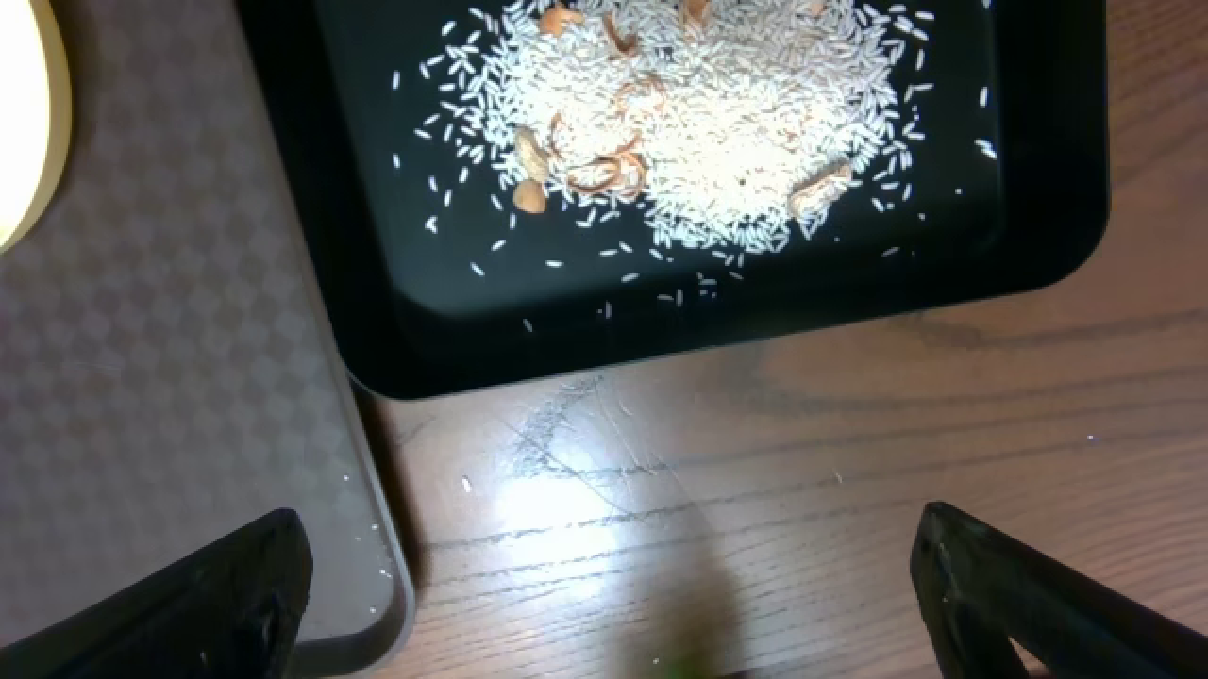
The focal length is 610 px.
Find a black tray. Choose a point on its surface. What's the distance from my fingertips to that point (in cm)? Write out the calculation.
Where the fingertips would meet: pixel (597, 561), depth ≈ 9.5 cm
Black tray: pixel (991, 246), depth ≈ 24.3 cm
Ahead = object depth − fingertip depth = 24.3 − 9.5 = 14.8 cm
Right of the fingertips ≈ 15.7 cm
Down from the fingertips ≈ -7.1 cm
Distance = √(ahead² + right² + down²) = √(14.8² + 15.7² + (-7.1)²) = 22.7 cm
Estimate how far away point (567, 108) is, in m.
0.237
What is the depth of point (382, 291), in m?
0.257
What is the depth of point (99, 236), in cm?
26.2
